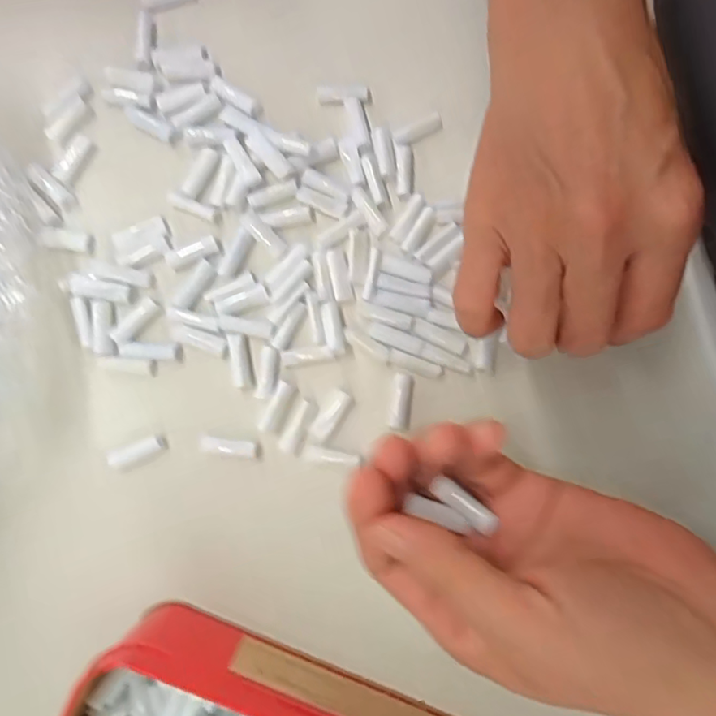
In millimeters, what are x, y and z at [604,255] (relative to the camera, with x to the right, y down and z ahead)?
(87, -36, 189)

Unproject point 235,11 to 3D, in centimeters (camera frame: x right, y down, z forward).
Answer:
(-6.6, -18.6, 28.7)

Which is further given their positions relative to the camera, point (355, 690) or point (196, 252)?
point (196, 252)

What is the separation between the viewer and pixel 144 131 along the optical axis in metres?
0.27

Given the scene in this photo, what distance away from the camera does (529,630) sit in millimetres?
159

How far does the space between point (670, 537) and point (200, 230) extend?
9.50 inches

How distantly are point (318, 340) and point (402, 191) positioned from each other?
8.4cm

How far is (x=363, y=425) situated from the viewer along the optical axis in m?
0.26

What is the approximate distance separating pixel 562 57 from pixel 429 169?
0.09 metres

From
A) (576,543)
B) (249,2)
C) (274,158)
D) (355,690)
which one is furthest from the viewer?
(249,2)

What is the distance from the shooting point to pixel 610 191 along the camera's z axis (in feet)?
0.59

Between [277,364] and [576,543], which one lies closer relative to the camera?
[576,543]

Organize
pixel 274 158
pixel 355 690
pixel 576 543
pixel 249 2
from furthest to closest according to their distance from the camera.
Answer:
pixel 249 2 → pixel 274 158 → pixel 355 690 → pixel 576 543

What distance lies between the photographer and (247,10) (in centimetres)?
28.9

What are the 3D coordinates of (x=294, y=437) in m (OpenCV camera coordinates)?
(-0.030, 0.038, 0.255)

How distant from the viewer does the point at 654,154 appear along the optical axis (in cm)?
18.0

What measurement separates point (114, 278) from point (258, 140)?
9.7 cm

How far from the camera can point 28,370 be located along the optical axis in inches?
9.81

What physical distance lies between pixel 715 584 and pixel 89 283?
0.927 feet

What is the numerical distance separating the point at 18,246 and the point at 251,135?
0.12 metres

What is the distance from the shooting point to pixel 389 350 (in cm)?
25.8

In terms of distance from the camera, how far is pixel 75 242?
0.27m
